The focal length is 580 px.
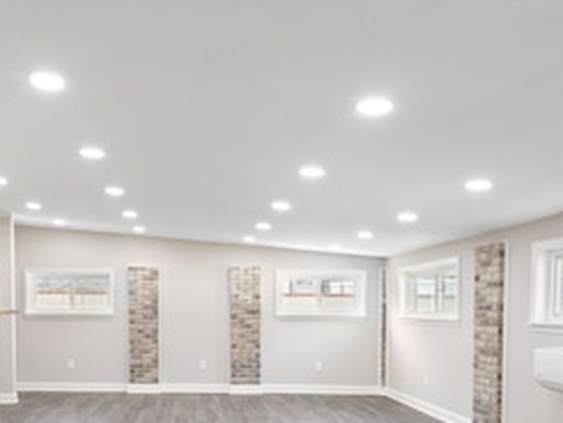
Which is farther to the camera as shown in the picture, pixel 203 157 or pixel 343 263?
pixel 343 263

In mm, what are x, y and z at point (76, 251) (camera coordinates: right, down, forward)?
(-3176, 624, 8466)

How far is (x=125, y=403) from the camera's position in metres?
7.25

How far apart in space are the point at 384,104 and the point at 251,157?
117 centimetres

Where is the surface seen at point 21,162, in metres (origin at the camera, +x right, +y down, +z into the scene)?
(-1.96, -0.36, 4.16)

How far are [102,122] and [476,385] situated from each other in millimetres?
4929

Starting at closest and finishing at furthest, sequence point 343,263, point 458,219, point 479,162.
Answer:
point 479,162 < point 458,219 < point 343,263

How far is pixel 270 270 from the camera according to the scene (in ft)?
29.5

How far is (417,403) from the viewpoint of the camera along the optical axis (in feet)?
25.5

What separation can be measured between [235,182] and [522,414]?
341 centimetres

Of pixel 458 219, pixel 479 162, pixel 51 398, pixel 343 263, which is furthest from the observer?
pixel 343 263

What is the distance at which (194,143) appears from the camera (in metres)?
3.57

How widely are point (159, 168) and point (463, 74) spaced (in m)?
2.31

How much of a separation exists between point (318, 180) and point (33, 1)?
2779 millimetres

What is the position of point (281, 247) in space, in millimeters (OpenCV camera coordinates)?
(-83, 607, 9036)

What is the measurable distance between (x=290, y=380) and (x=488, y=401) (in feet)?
11.2

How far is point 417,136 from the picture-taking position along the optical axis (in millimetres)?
3392

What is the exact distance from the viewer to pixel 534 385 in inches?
213

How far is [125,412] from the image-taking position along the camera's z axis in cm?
661

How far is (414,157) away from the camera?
12.4 ft

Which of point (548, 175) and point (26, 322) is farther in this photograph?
point (26, 322)

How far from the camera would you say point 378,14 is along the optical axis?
2100mm

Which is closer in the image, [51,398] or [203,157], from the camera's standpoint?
[203,157]
